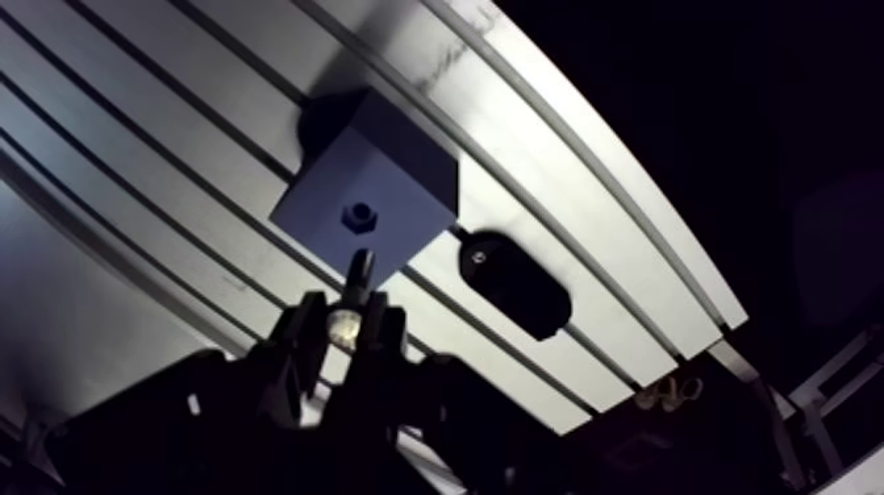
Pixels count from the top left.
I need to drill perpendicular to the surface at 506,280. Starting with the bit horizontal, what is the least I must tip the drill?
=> 63 degrees.
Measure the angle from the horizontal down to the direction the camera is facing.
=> 56 degrees.
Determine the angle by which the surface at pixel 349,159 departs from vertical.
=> 89 degrees.
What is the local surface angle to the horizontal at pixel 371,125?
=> 90 degrees.
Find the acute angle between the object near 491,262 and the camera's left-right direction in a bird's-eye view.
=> 42 degrees.
